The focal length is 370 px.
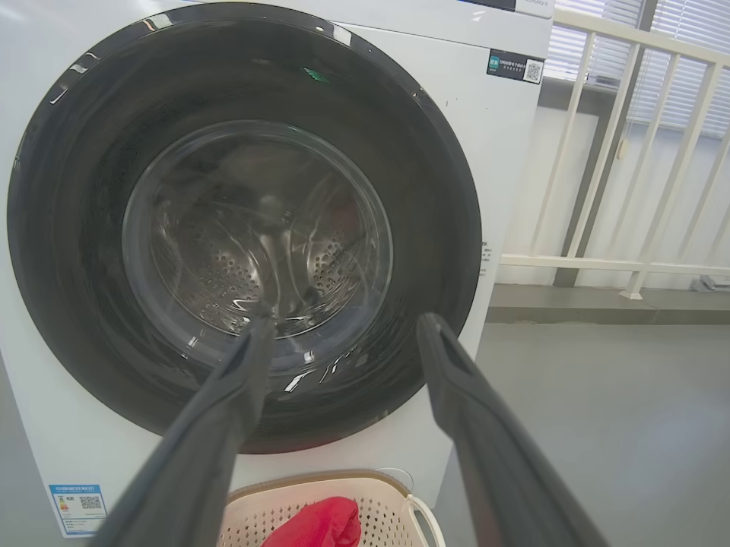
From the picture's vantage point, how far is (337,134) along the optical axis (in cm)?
37.9

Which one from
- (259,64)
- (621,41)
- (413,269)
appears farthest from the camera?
(621,41)

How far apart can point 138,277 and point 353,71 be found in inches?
12.87

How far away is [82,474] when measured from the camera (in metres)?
0.469

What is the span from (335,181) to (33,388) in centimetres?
44.6

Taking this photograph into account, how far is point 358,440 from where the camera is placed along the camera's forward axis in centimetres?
54.5

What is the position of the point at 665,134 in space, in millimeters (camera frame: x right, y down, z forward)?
(1261, -583, 1598)

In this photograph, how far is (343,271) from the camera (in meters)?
0.483

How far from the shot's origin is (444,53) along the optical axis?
1.309ft

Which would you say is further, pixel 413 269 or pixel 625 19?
pixel 625 19

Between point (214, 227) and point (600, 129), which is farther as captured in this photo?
point (600, 129)

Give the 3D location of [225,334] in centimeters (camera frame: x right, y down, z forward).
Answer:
(-18.7, 8.3, 48.5)

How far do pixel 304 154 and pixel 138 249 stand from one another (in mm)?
221

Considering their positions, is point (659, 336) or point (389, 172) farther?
point (659, 336)

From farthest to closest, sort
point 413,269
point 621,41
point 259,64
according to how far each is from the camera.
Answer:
1. point 621,41
2. point 413,269
3. point 259,64

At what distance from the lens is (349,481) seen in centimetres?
55.1

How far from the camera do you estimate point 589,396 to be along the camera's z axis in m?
1.093

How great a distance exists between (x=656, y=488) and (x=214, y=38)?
111.5 cm

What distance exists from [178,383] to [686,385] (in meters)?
1.519

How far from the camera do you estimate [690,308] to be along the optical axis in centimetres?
171.6

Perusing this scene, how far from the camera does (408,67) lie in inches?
15.55

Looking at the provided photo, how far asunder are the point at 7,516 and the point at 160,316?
513 millimetres

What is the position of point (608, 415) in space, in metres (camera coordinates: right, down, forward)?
(0.671, 0.394, 1.018)
